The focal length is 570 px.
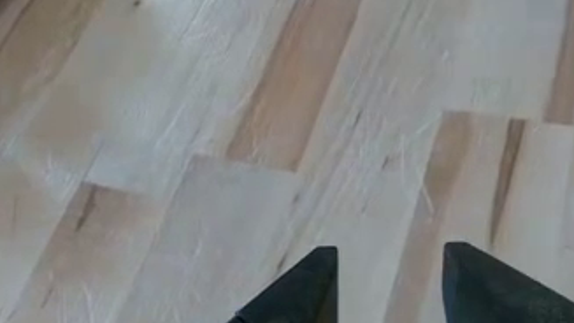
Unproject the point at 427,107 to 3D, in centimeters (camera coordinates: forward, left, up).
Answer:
(19.6, -4.9, 1.9)

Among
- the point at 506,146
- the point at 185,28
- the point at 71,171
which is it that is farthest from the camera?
the point at 185,28

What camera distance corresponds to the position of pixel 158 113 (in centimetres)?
23.6

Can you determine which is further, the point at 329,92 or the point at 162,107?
the point at 162,107

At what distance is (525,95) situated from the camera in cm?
18.6

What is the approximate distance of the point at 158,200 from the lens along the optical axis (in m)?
0.214

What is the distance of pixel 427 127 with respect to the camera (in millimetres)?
193

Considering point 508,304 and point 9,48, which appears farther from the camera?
point 9,48

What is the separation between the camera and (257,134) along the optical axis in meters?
0.214

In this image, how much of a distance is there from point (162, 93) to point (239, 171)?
0.056m

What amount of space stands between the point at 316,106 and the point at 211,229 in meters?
0.059

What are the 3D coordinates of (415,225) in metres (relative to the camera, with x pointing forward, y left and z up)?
(0.177, -0.041, -0.020)

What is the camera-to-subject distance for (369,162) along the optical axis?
19.3 centimetres

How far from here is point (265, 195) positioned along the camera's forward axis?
20.0cm

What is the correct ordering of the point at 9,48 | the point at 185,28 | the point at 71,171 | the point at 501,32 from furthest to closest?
the point at 9,48, the point at 185,28, the point at 71,171, the point at 501,32

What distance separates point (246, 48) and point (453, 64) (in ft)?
0.281

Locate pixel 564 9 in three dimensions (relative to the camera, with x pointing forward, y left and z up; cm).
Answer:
(19.8, -10.0, 5.5)

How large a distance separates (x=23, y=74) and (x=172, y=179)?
0.361 ft

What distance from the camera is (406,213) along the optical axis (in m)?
0.180

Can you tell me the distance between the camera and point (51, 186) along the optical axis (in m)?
0.235

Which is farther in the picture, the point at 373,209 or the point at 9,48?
the point at 9,48

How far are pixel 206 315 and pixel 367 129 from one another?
83 mm

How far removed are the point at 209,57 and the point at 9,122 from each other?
9.6 cm
